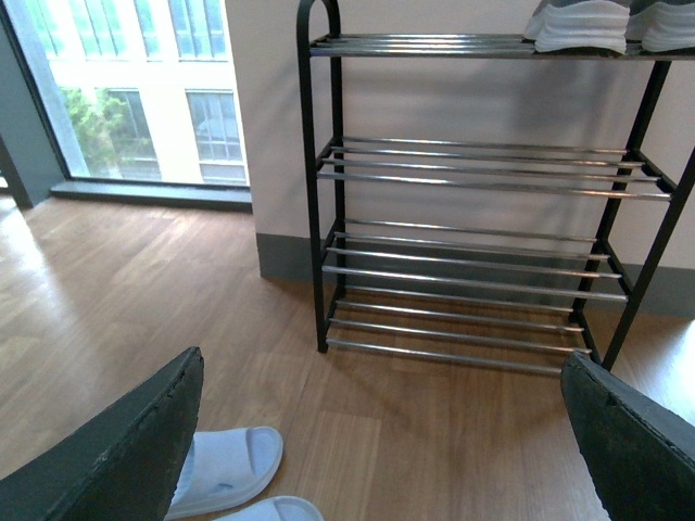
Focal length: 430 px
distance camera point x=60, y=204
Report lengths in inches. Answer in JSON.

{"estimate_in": 56.1}

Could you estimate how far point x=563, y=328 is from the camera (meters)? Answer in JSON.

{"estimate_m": 0.838}

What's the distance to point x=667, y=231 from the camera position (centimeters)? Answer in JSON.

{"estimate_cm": 53.5}

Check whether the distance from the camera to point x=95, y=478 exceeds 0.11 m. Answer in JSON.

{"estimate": false}

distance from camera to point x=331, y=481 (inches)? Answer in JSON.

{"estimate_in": 25.0}

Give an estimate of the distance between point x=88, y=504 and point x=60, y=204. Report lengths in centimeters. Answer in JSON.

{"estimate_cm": 166.1}

